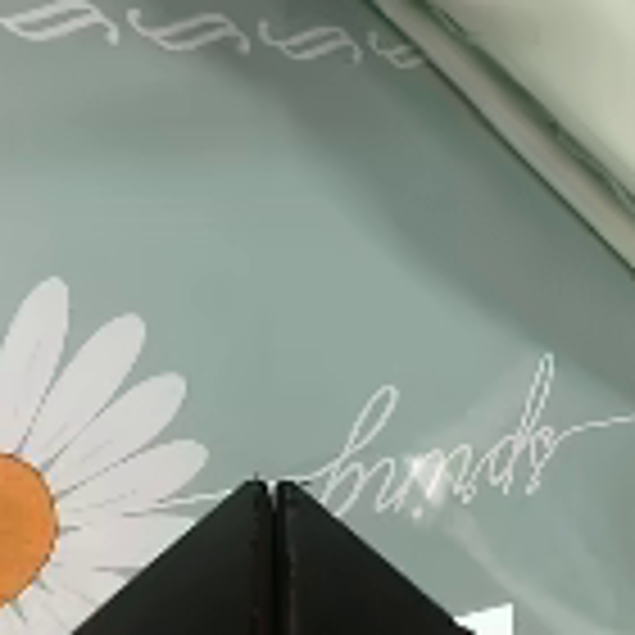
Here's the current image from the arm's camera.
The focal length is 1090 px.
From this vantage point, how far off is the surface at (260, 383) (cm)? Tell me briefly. About 27.9cm.
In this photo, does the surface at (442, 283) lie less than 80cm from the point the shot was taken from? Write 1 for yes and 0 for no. 1
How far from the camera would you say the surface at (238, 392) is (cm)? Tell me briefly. Approximately 27.5cm.
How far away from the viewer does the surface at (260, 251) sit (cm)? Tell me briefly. I'd say 27.5cm.
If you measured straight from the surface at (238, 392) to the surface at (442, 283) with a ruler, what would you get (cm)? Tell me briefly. The distance is about 7.2cm.
